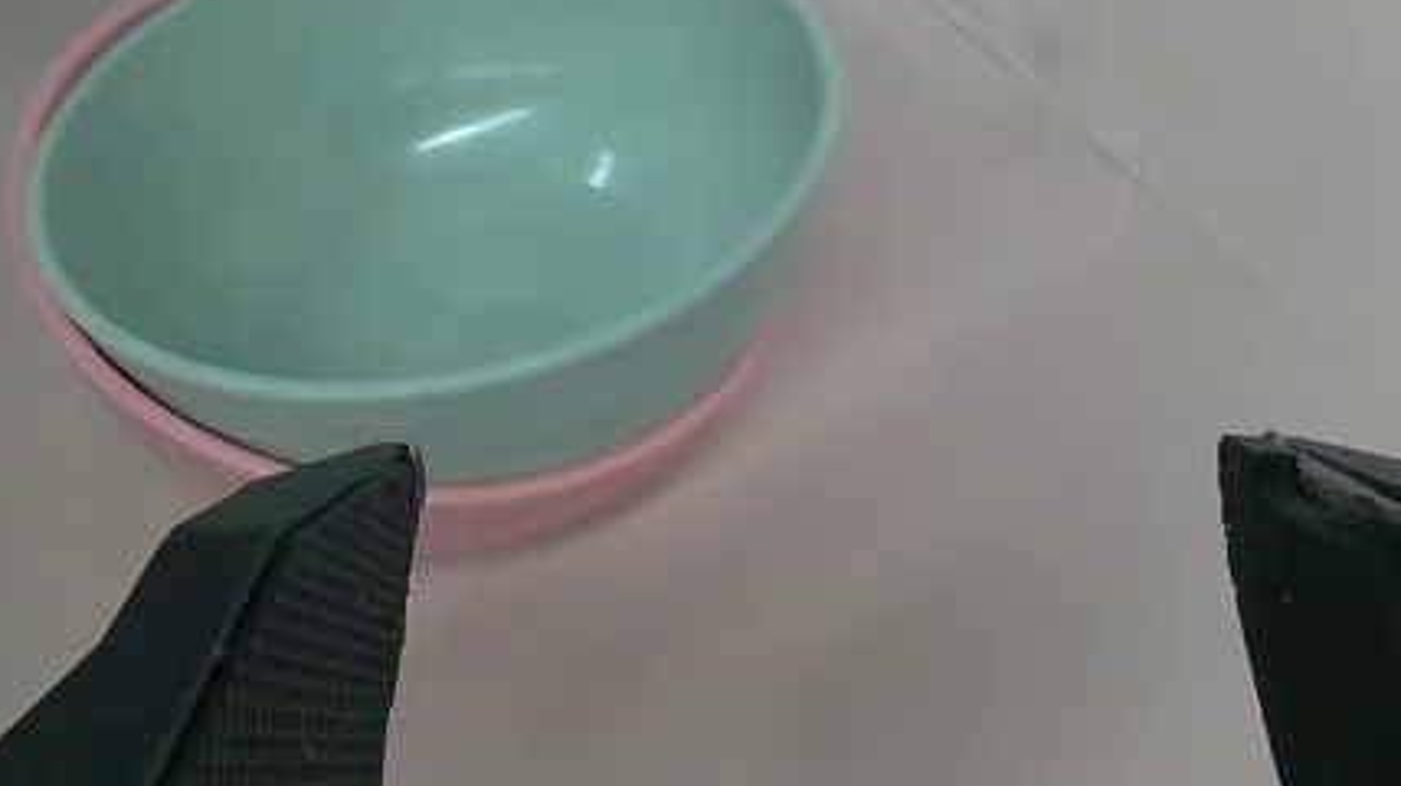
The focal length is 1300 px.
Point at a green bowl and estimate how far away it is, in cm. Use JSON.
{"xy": [453, 178], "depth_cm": 29.2}
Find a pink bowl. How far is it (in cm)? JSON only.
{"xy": [476, 519], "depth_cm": 23.4}
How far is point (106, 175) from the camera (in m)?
0.241
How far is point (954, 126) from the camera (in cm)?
37.4
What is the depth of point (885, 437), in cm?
29.5
